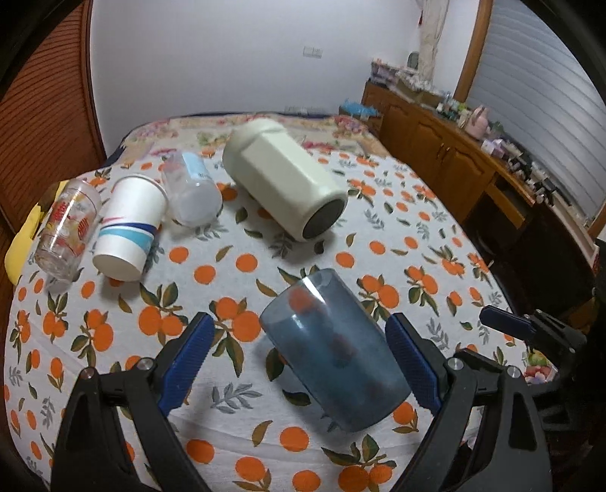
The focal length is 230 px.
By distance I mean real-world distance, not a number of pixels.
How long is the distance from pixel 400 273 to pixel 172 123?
1288mm

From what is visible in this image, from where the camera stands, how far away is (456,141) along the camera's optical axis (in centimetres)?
107.7

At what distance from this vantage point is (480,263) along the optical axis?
28.1cm

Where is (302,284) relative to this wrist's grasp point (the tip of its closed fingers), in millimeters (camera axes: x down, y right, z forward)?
(-15, 1, 8)

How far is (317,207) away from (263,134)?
10.4 centimetres

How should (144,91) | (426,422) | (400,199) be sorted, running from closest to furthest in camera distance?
(426,422), (400,199), (144,91)

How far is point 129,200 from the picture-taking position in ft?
0.539

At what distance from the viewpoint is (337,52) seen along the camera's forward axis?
1481 mm

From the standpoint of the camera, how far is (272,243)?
238 millimetres

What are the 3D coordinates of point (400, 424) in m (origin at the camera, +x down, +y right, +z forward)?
(0.142, 0.082, 0.139)

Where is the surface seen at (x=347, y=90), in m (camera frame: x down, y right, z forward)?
(-1.549, 0.439, 1.820)

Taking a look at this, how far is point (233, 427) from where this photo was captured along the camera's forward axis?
0.124m

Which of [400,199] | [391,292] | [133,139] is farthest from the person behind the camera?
[133,139]

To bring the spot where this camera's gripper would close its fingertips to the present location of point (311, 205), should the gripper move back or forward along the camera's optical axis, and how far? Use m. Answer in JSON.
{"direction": "forward", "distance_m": 0.063}

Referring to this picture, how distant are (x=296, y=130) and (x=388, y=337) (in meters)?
1.184

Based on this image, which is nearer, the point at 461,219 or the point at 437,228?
the point at 437,228

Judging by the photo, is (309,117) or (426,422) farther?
(309,117)

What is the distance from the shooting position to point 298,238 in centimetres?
22.6

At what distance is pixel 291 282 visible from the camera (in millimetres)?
212

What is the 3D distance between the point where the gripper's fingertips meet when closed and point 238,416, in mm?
94

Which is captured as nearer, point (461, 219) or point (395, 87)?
point (461, 219)

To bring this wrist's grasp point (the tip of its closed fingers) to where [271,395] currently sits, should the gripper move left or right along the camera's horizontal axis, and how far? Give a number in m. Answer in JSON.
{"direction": "left", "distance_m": 0.022}

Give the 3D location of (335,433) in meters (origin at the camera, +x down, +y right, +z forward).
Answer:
(0.134, 0.025, 0.132)

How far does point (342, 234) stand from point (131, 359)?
0.249 m

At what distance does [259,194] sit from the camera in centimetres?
22.7

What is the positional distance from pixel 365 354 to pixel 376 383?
1.9 cm

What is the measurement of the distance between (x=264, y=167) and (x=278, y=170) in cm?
1.6
